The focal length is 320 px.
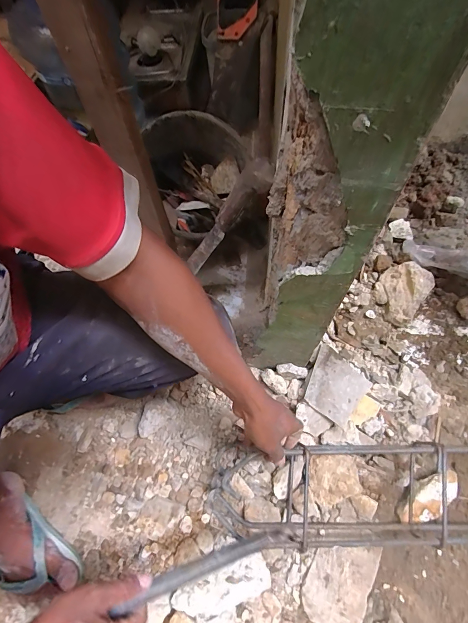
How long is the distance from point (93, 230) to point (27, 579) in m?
0.610

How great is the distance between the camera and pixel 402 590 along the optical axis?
1.663 feet

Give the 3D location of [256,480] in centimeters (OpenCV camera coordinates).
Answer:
(4.0, 30.3, 56.4)

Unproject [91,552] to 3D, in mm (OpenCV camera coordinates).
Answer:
(-254, 429, 561)

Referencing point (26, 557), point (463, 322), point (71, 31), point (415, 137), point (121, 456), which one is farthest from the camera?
point (463, 322)

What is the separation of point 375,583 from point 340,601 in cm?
6.3

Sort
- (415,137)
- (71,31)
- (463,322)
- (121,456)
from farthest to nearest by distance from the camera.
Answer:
1. (463,322)
2. (121,456)
3. (71,31)
4. (415,137)

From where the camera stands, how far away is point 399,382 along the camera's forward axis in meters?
0.650

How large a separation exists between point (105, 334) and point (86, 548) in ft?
1.404

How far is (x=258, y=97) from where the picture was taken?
96.7cm

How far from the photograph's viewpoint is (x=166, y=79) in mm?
1048

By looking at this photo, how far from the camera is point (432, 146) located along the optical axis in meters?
0.953

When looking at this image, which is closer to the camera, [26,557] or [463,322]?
[26,557]

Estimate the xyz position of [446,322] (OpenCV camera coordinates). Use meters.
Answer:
(0.511, 0.027, 0.760)

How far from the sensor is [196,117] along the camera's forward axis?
2.401ft

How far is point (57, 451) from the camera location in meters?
0.663

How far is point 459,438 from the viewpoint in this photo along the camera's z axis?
24.32 inches

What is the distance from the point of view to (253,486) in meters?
0.565

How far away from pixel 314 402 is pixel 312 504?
0.560 feet

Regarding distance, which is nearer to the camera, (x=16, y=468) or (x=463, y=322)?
(x=16, y=468)

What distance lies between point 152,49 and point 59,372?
1.132 m

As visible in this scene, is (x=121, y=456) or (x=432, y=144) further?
(x=432, y=144)

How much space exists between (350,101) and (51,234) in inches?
8.83
